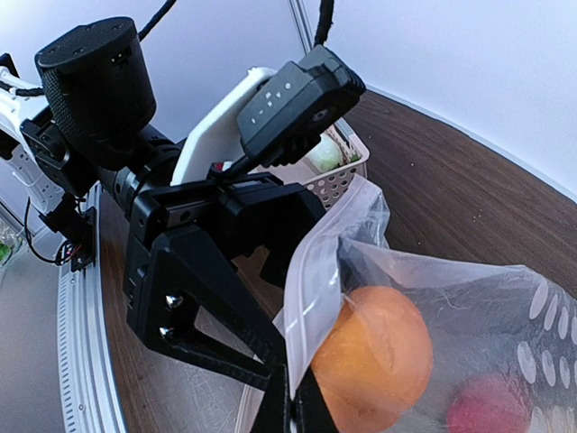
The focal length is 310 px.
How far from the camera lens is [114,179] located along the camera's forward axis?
0.551ft

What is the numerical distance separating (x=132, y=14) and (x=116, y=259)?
0.563 meters

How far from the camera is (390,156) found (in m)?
0.494

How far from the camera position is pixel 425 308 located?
0.285 meters

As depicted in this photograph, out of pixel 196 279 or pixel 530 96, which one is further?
pixel 530 96

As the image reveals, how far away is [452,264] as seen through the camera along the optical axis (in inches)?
12.19

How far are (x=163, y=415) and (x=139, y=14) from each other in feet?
2.619

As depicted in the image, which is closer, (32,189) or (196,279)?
(196,279)

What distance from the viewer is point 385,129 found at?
54.8cm

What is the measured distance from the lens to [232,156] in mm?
146

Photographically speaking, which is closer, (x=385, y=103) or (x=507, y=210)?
(x=507, y=210)

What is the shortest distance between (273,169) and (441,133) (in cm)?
31.5

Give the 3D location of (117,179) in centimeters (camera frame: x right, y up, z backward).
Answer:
(-10.7, 2.1, -16.6)

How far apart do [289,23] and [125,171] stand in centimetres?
81.0

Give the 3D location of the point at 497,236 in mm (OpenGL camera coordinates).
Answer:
(268, -29, -340)

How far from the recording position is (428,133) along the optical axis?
0.508 metres

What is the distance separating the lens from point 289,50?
0.818 m
